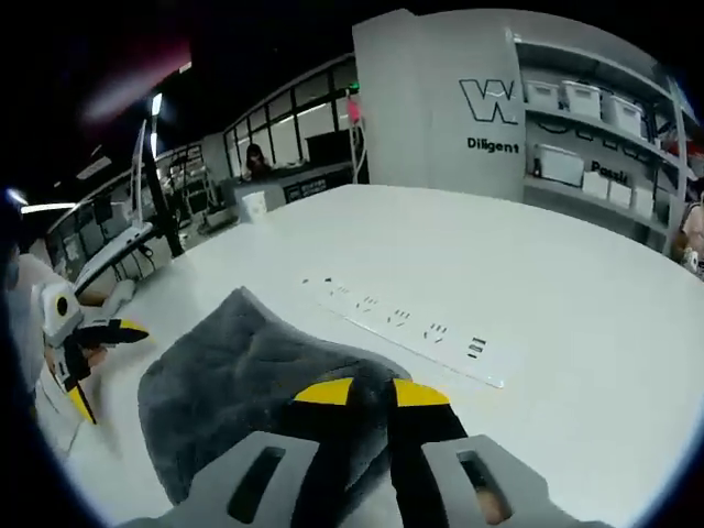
I want the depth gap: how far behind the spot at 540,414 is the spot at 272,149? Answer: 4190 millimetres.
In this photo, does the spot at 315,97 lie less than 1000 millimetres from the point the shot was taken from? Return a boolean. Answer: False
Does the camera see the spot at 426,310 from a shorter distance than the spot at 292,246? Return a boolean. Answer: True
Could you work out the distance between the spot at 470,429 and the spot at 226,227? Answer: 4187 millimetres.
How long would a straight line from the spot at 292,246 to the spot at 315,97 be? Answer: 4021 millimetres.
How far away does the spot at 470,429 sit from the point where this was shot? Answer: 127 millimetres.
